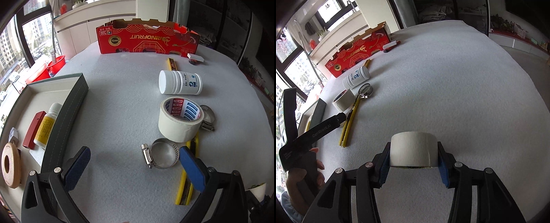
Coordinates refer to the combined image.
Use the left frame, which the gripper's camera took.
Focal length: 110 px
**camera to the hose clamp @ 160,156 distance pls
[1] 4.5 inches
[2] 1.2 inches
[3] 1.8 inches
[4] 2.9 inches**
[1] 4.5 inches

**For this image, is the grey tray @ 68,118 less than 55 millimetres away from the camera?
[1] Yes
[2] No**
[2] No

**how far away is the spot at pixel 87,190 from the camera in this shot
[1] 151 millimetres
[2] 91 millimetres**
[2] 91 millimetres

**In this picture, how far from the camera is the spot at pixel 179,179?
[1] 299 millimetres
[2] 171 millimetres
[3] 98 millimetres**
[3] 98 millimetres

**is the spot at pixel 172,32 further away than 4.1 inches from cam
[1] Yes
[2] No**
[1] Yes

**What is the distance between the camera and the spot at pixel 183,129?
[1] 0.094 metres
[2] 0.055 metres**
[1] 0.094 metres

